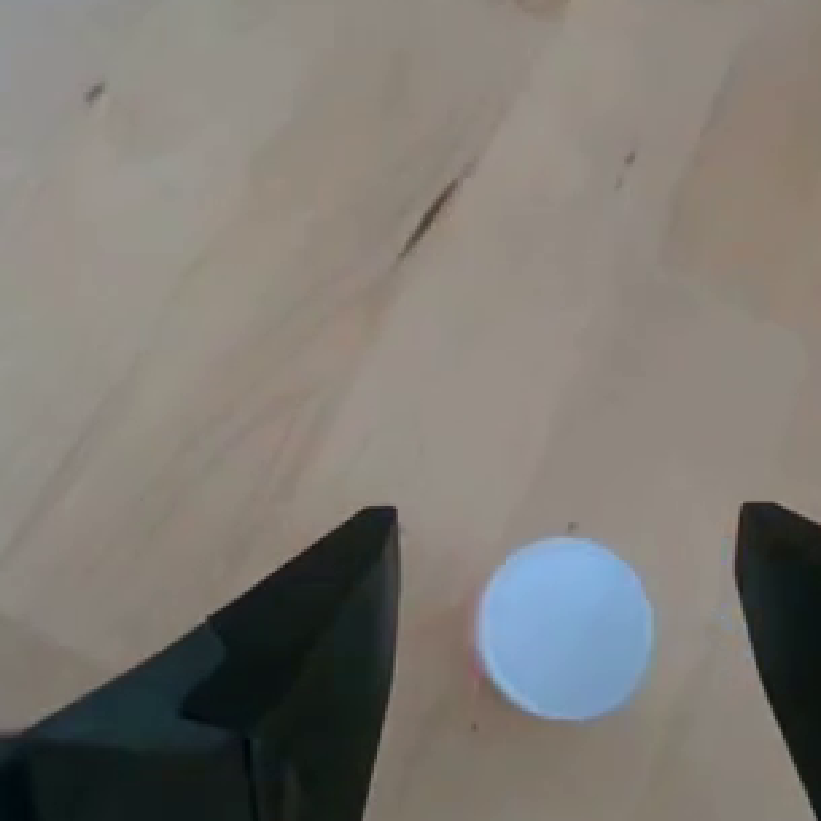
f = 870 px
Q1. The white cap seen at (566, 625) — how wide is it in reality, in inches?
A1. About 1.1in, judging by the image.

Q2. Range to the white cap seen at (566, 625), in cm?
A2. Looks like 12.8cm.

